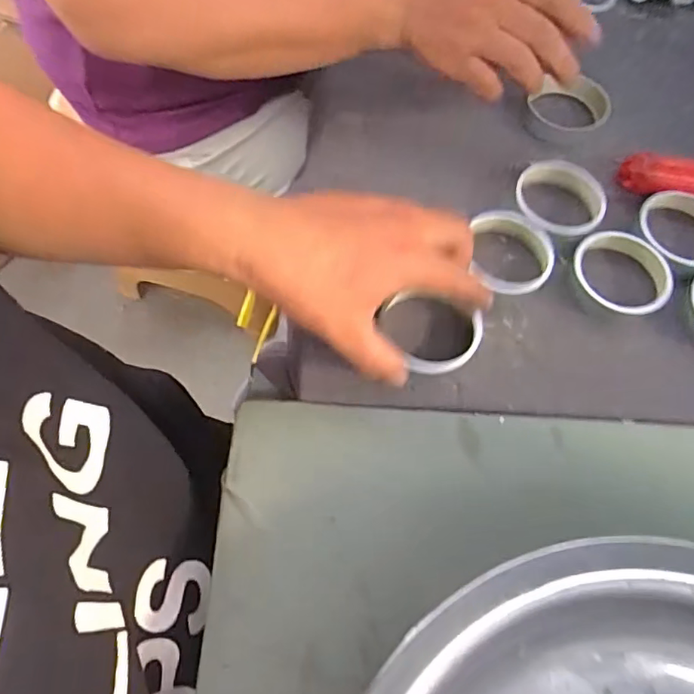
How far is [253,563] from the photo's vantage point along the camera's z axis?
1.010ft

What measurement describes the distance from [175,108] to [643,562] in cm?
57.9

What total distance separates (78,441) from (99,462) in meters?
0.016

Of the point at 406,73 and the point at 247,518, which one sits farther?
the point at 406,73

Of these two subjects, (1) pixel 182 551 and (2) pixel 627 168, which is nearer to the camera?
(1) pixel 182 551

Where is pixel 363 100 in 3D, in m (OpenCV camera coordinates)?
(0.014, -0.203, 0.442)

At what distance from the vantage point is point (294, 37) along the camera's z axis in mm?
384

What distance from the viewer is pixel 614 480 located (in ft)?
1.077

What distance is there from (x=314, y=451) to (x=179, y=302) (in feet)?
2.839

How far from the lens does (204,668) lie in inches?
11.48

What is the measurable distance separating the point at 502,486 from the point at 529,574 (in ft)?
0.272

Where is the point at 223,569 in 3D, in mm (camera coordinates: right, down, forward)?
(-70, 127, 306)

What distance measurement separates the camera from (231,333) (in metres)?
1.141

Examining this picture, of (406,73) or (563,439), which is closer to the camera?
(563,439)

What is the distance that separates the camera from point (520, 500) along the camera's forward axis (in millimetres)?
325

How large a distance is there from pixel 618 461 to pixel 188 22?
41.0 cm

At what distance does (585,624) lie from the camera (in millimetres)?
247

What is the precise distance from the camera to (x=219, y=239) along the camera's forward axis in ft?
0.906

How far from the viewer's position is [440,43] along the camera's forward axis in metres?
0.372

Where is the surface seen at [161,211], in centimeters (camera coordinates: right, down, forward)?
(-9.9, -7.2, 28.5)

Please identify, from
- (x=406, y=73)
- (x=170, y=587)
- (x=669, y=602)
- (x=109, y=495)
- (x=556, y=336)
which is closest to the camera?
(x=669, y=602)

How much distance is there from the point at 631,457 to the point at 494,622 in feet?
0.493

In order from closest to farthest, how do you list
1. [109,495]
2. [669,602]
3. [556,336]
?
[669,602] < [109,495] < [556,336]
